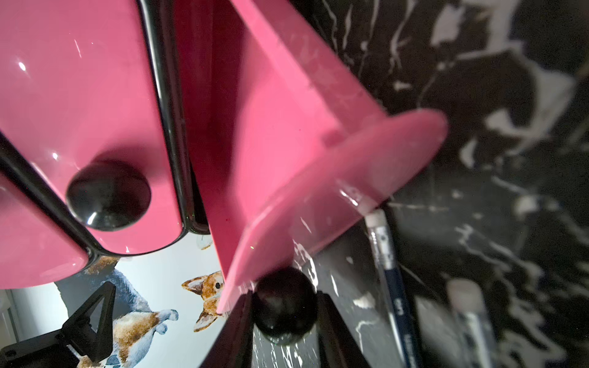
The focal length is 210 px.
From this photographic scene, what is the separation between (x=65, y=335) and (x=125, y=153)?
0.293m

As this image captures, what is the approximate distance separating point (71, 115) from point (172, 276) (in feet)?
1.883

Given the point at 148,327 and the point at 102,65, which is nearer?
the point at 102,65

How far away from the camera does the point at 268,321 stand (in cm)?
8.0

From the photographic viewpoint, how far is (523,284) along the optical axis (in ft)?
0.151

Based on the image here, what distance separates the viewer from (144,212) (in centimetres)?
10.1

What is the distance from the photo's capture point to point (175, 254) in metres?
0.551

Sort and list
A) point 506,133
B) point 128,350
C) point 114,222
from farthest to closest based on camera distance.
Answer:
point 128,350 → point 114,222 → point 506,133

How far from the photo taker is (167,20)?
0.073 m

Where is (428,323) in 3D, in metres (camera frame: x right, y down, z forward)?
(0.045, 0.041, 0.066)

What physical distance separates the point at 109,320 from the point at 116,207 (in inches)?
9.96

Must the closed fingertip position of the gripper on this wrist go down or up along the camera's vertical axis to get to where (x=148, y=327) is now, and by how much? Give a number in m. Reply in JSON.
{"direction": "down", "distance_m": 0.282}

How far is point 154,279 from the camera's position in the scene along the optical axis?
52.7cm

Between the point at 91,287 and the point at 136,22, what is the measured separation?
0.620m

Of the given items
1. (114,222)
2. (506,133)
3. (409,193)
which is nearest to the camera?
(506,133)

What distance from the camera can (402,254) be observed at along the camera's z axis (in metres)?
0.070

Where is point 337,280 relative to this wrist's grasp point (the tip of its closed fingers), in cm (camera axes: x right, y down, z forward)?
(2.5, -0.7, 0.9)

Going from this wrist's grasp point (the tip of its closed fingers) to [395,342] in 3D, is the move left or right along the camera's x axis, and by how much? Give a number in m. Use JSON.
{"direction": "right", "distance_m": 0.041}

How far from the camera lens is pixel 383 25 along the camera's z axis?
64 millimetres

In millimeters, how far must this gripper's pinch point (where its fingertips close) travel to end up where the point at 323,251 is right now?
30

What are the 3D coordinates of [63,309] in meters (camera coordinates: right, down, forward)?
(-0.484, 0.251, 0.448)

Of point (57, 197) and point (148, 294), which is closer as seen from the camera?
point (57, 197)

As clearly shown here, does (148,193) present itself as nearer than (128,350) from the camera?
Yes

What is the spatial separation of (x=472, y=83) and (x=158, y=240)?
7.42 inches

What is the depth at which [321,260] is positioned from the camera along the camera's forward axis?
114 mm

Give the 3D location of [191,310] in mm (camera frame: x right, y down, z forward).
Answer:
(-261, 319, 570)

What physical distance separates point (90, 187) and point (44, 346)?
276mm
